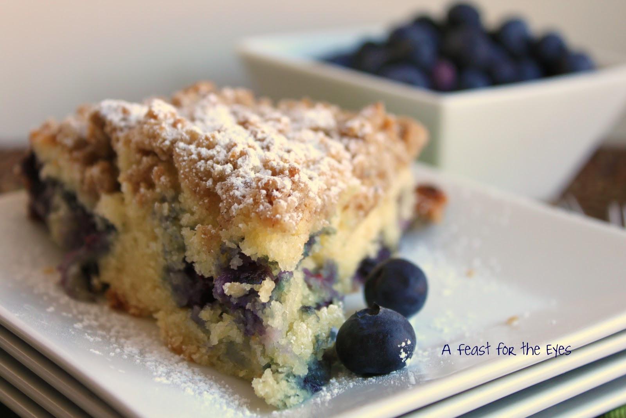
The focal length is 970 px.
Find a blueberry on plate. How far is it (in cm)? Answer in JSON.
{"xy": [375, 341], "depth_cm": 18.1}
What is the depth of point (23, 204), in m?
0.249
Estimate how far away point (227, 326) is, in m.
0.190
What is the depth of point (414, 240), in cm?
25.1
